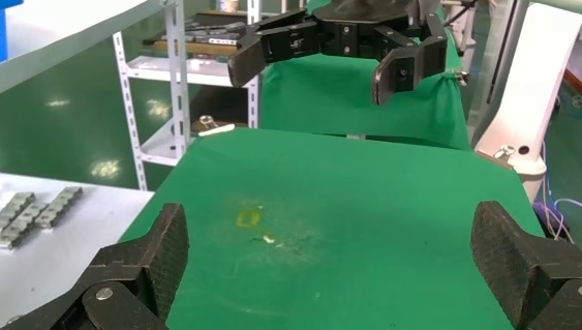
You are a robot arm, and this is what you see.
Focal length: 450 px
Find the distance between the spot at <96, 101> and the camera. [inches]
129.4 inches or so.
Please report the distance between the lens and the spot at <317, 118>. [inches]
The camera is 59.6 inches from the spot at <317, 118>.
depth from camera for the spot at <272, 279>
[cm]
56.5 centimetres or so.
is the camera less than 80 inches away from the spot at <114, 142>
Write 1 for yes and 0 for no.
0
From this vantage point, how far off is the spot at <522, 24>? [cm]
Approximately 183.8 centimetres.
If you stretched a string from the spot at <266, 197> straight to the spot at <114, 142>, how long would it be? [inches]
Close to 92.2 inches.
